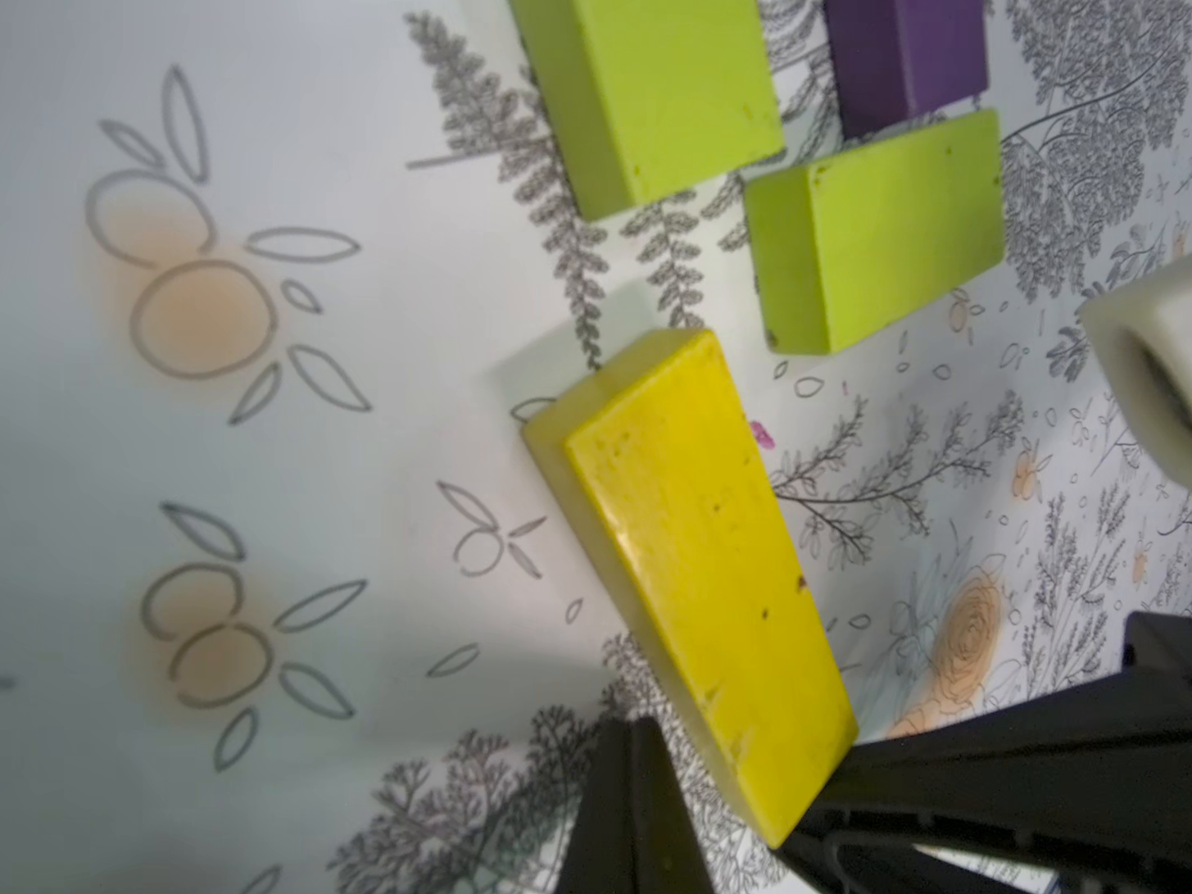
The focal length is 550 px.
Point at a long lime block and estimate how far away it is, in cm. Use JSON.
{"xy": [639, 23], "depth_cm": 6.7}
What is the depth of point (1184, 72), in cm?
20.8
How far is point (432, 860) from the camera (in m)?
0.081
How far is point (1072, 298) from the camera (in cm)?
17.8
